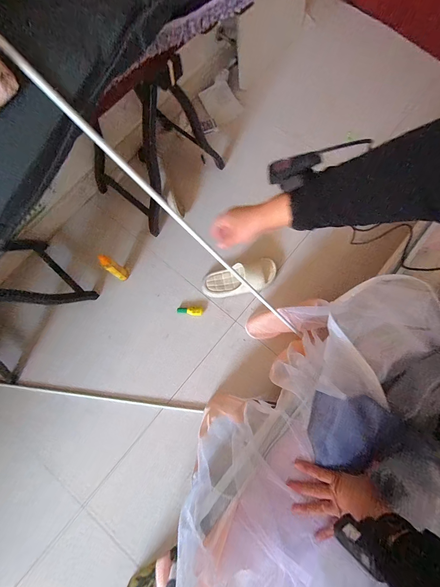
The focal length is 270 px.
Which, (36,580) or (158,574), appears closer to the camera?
(158,574)

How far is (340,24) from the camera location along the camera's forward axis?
1.49 metres

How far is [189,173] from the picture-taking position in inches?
44.17

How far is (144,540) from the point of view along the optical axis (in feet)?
2.91

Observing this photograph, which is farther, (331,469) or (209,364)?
(209,364)

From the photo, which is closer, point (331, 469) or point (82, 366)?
point (331, 469)

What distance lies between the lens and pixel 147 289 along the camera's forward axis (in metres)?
1.05

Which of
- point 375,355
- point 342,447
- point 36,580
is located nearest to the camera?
point 342,447

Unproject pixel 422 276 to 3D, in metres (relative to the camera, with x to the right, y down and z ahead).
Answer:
(0.461, -0.039, 0.618)

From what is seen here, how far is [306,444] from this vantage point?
0.50m

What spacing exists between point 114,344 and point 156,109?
92.0 centimetres

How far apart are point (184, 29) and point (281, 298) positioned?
0.80 metres

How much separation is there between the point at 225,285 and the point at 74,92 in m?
0.68

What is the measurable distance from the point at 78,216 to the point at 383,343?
1.15 meters

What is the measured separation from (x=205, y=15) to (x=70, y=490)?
59.08 inches

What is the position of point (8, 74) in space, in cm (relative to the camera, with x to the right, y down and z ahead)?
(-32.0, -33.1, 40.9)

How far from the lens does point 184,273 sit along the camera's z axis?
1061mm

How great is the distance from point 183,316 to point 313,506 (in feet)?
2.26

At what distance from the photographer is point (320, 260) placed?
3.248ft

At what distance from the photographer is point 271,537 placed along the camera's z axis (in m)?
0.46

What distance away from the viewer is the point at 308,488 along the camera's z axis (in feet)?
1.58

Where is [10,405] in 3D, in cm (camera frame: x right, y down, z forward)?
(-92.6, 49.7, 119.6)

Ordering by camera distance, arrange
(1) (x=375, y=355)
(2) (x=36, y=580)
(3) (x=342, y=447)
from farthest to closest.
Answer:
(2) (x=36, y=580), (1) (x=375, y=355), (3) (x=342, y=447)
